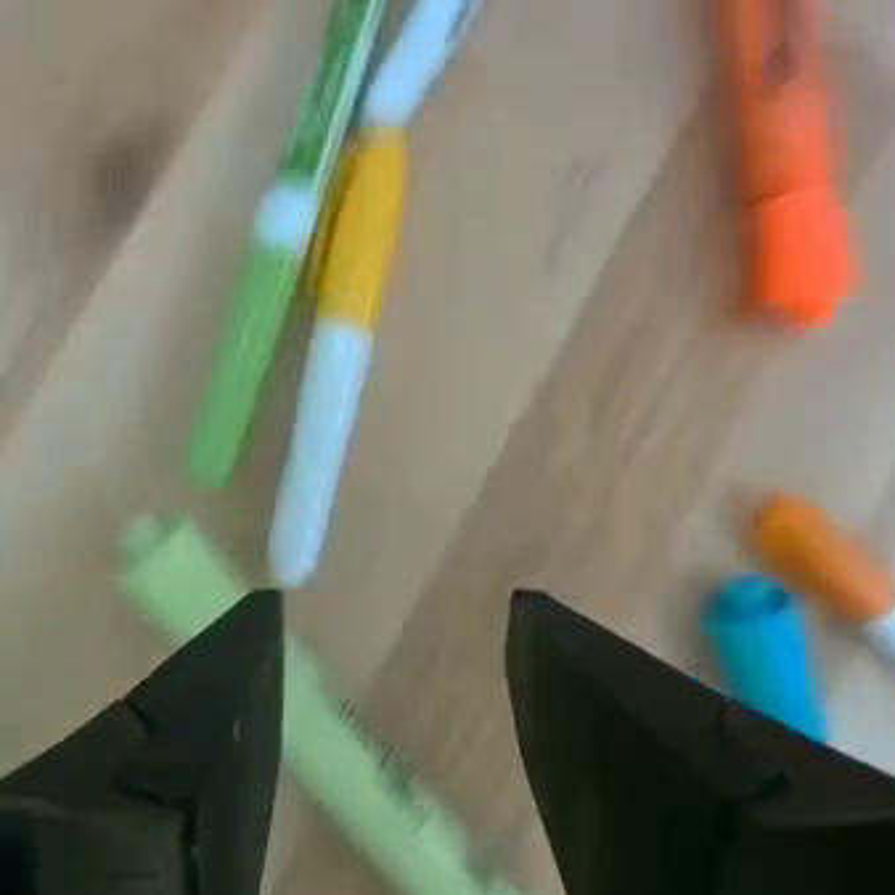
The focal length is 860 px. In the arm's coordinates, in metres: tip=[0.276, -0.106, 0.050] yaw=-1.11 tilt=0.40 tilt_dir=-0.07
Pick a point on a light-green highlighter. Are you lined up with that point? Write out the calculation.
Light-green highlighter: at (305, 729)
Where the gripper would land: (307, 577)
Gap right in the picture ≈ -0.002 m
Gap up in the picture ≈ -0.029 m
Picture right, in the arm's axes = (cos(yaw), sin(yaw)) = (cos(-1.11), sin(-1.11)) = (0.445, -0.896)
Picture up, in the arm's axes = (-sin(yaw), cos(yaw)) = (0.896, 0.445)
Move = gap right × picture right + gap up × picture up = -0.002 × (0.445, -0.896) + (-0.029) × (0.896, 0.445) = (-0.027, -0.011) m
New position = tip + move = (0.276, -0.106) + (-0.027, -0.011) = (0.249, -0.117) m
Distance to move = √((-0.027)² + (-0.011)²) = 0.029 m
Lined up (within 0.02 m)? 0.029 ≥ 0.02, so no
